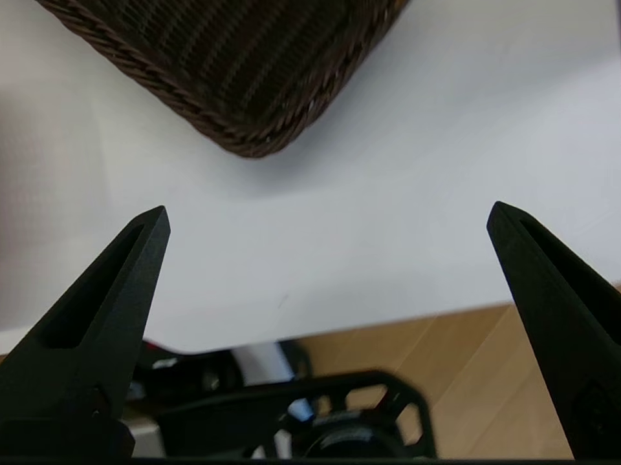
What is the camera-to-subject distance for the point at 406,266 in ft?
1.319

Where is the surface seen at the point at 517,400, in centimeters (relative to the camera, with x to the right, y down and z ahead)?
(54.3, 44.5, 112.3)

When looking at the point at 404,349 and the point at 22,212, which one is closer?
the point at 22,212

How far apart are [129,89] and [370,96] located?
232mm

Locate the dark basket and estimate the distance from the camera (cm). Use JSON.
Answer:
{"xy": [237, 57], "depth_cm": 37.2}

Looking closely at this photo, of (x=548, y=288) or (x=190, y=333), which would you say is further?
(x=190, y=333)

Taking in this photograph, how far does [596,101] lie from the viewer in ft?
1.318

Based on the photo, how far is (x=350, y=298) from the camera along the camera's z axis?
0.395 meters

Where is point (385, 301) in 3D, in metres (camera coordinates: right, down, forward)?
(0.070, 0.065, 0.396)

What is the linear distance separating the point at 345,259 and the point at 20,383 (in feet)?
1.130

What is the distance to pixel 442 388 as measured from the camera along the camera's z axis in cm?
112.6

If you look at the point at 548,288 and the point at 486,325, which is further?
the point at 486,325

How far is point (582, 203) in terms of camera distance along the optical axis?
404 mm

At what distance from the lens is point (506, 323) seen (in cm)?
112.8

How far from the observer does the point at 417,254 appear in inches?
15.88

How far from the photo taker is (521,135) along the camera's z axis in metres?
0.402

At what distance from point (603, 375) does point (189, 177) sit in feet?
1.213

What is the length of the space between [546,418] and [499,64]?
3.502ft
